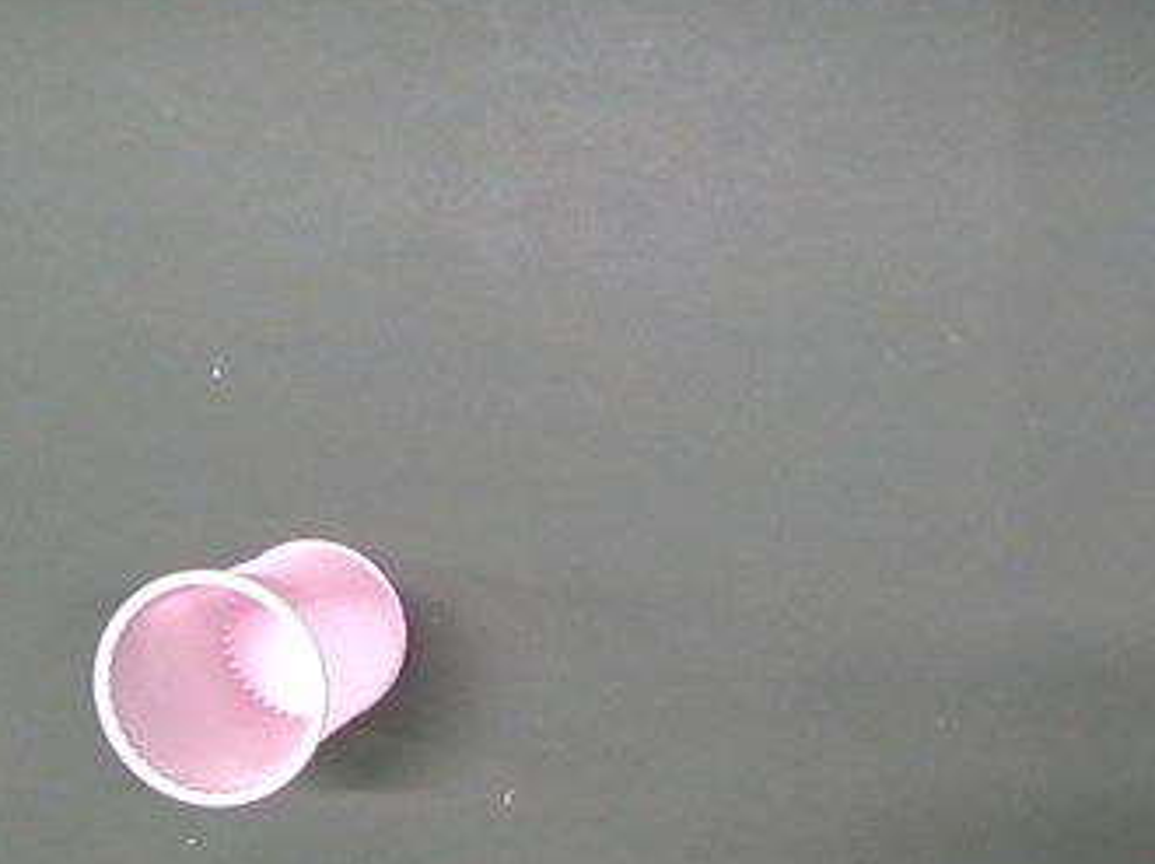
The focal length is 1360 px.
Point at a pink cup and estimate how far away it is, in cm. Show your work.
Location: (243, 666)
Endpoints: (104, 717), (405, 635)
Apparent size = sqrt((405 - 104)^2 + (717 - 635)^2) = 312 px
Actual size: about 12.2 cm
Distance = focal length * actual size / apparent size = 1360 * 12.2 / 312 = 53.2 cm
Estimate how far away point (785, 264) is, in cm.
56.4
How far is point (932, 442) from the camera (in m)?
0.567
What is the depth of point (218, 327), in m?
0.586
